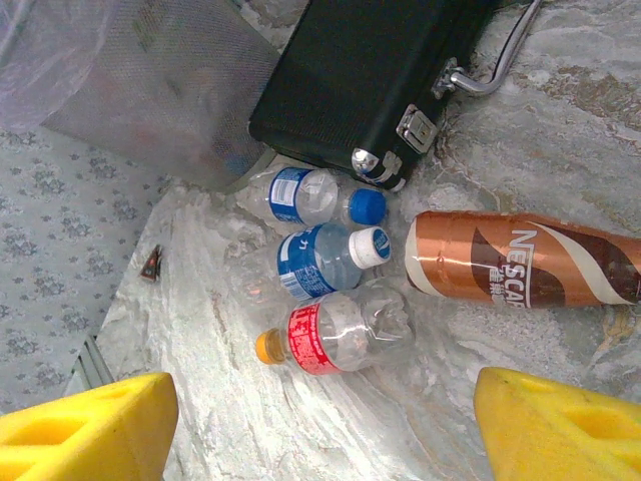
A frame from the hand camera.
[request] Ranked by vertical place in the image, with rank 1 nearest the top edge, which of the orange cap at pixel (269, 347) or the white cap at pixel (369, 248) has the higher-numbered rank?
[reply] the orange cap
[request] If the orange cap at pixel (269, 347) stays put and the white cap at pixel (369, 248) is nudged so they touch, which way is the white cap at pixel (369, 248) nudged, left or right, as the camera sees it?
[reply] left
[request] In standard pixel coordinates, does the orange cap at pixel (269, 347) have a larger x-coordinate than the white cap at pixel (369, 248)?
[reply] no
